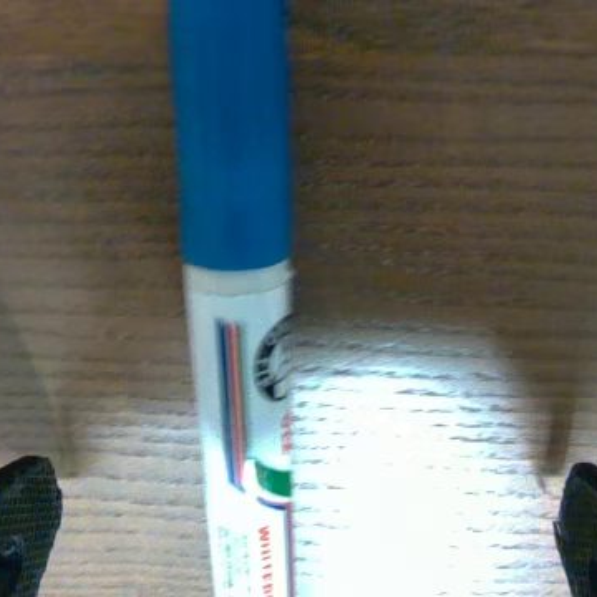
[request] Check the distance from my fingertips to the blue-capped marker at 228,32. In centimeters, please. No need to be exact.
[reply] 7
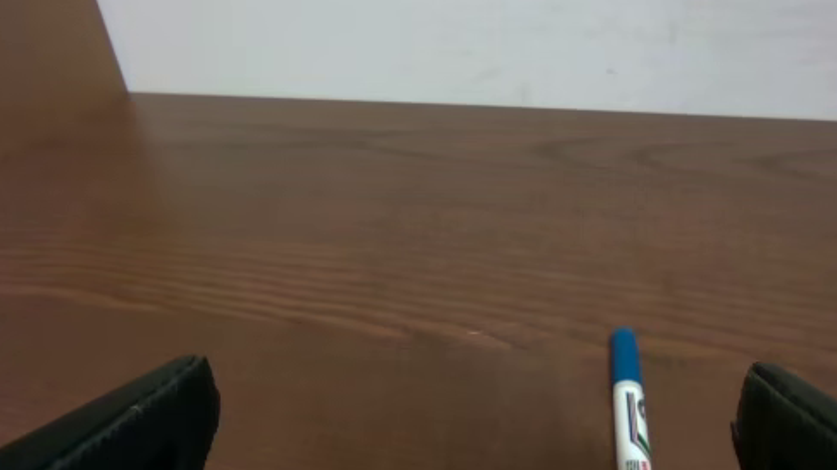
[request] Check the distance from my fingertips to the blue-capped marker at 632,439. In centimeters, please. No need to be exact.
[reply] 19
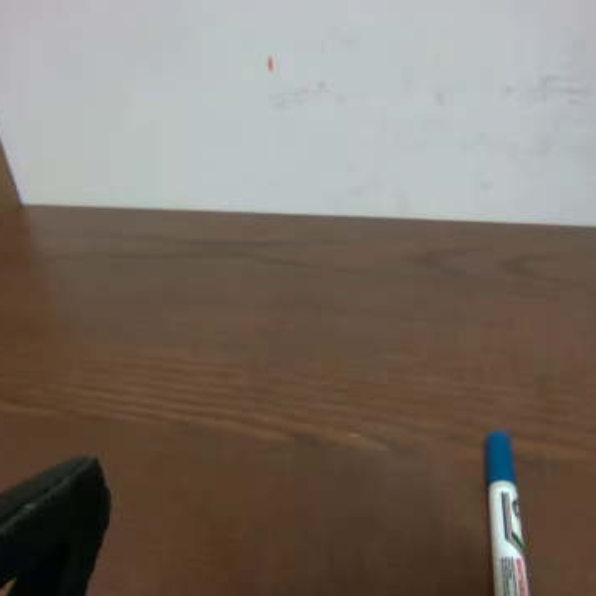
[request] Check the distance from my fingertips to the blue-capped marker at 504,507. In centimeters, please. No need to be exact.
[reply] 20
